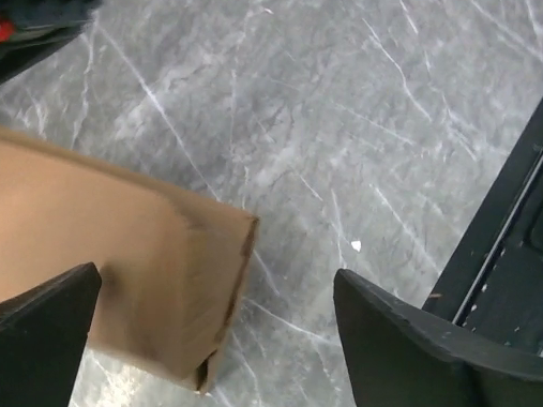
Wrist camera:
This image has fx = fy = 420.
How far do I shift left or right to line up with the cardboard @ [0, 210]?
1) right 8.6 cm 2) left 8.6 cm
2)
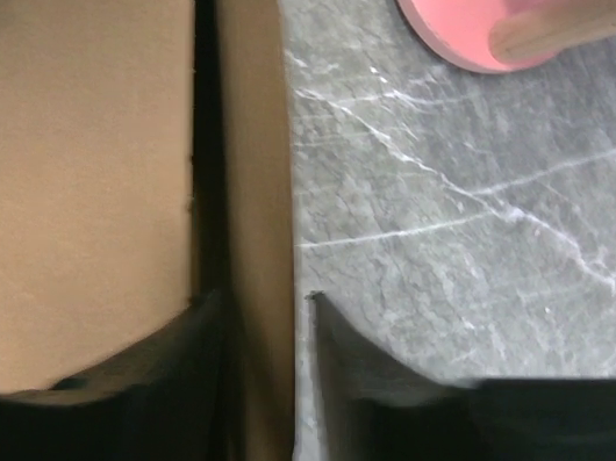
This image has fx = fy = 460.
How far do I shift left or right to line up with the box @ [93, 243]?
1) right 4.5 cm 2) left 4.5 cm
2)
